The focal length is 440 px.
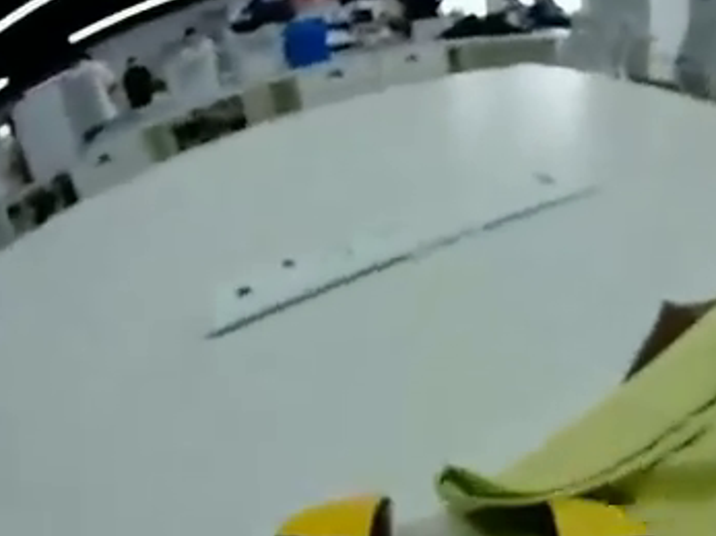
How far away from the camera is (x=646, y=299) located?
0.572 ft

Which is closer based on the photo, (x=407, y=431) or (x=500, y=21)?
(x=407, y=431)

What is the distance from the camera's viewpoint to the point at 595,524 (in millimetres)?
76

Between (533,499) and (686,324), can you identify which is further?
(686,324)

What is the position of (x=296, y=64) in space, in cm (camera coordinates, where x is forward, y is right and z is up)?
(203.7, -35.4, 101.5)

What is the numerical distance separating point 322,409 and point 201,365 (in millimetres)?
79

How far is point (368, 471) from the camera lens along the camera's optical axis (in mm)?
140

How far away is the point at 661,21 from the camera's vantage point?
285.7 centimetres

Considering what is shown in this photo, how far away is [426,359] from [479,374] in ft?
0.080

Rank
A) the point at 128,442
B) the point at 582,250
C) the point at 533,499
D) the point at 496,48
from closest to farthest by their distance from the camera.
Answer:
the point at 533,499 → the point at 128,442 → the point at 582,250 → the point at 496,48

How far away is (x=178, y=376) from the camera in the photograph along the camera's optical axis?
0.686ft

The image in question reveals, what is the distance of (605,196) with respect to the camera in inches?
10.63

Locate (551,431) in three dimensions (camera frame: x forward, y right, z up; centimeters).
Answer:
(13.3, 6.5, -5.7)

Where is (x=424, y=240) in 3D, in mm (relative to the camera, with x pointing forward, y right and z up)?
(262, 39, 17)

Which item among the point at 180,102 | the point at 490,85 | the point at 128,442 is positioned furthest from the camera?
the point at 180,102

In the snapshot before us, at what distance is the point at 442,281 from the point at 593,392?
0.334 ft

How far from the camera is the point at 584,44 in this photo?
76.14 inches

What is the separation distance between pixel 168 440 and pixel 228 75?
2205 mm

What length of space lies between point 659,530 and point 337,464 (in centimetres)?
11.0

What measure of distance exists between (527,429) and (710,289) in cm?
13.1

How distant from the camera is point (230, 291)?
0.266m

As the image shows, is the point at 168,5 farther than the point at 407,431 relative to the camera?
Yes

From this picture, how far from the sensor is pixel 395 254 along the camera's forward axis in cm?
25.4
